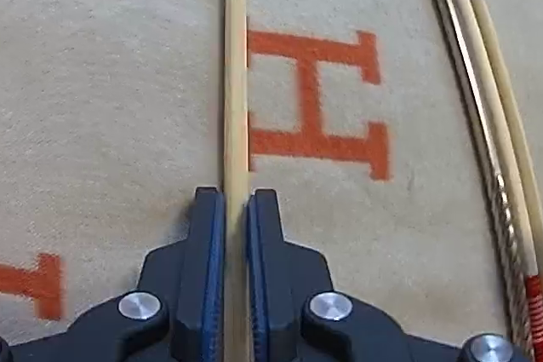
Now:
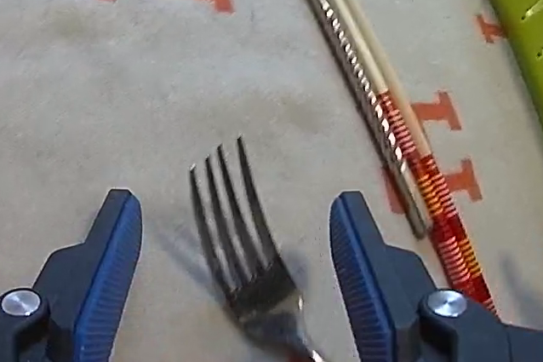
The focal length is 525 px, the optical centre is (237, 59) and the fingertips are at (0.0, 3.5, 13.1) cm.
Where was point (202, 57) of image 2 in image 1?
[347, 241]
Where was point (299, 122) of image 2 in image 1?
[437, 313]
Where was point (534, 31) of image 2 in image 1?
out of view
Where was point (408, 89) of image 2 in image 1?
out of view
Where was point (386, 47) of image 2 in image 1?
out of view
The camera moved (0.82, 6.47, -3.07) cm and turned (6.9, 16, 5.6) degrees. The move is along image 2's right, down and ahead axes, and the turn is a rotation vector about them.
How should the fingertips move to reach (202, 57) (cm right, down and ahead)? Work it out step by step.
Same point in image 1: (347, 241)
Lens distortion: noticeable, but triangulation still works here
With the camera's turn undone = (347, 241) rotated by (-6.9, -16, -5.6) degrees = (221, 305)
Parallax in y = 305 - 57 = 248 px
Pixels from centre = 305 - 59 = 246 px
Depth = (focal length × move down - pixels from centre × move ahead) / parallax = (525 × 6.47 - 246 × (-3.07)) / 248 = (3396.75 - (-755.22)) / 248 = 4151.97 / 248 = 16.7 cm
Right of the camera = (x - centre x) × depth / focal length = (202 - 237) × 16.7 / 525 = -1.1 cm
Down from the camera = (y - centre y) × depth / focal length = (57 - 59) × 16.7 / 525 = -0.1 cm
From the fingertips = (right, down, depth) - fingertips = (-1.1, -0.1, 16.7) - (0.0, 3.5, 13.1) = (-1.1, -3.6, 3.6) cm
Would closing now pinch that exact spot? no
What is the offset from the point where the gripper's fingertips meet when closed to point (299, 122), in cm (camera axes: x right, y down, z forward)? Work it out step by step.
Same point in image 1: (437, 313)
Lens distortion: too large to triangulate
Estimated depth ≈ 16.3 cm
Right of the camera = (x - centre x) × depth / focal length = (299 - 237) × 16.3 / 525 = 1.9 cm
Down from the camera = (y - centre y) × depth / focal length = (122 - 59) × 16.3 / 525 = 2.0 cm
From the fingertips = (right, down, depth) - fingertips = (1.9, 2.0, 16.3) - (0.0, 3.5, 13.1) = (1.9, -1.5, 3.2) cm
Would closing now pinch that exact spot? no
